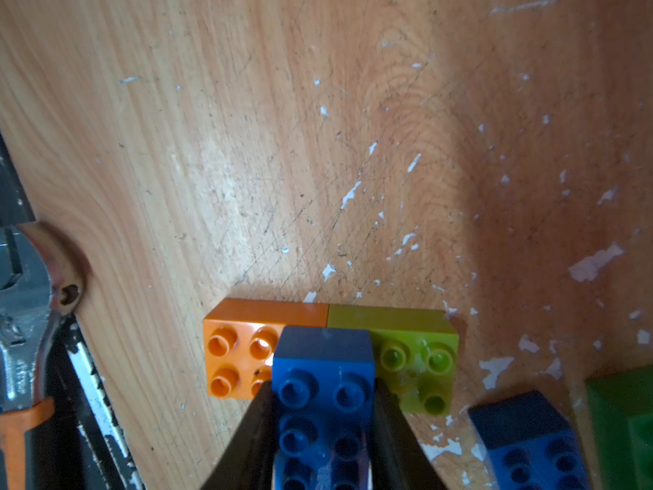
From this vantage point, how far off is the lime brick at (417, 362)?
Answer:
10.4 centimetres
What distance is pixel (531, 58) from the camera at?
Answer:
9.5 centimetres
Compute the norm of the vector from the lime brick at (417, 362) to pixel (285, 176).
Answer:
8.4 centimetres
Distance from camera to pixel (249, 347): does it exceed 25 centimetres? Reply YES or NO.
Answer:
NO
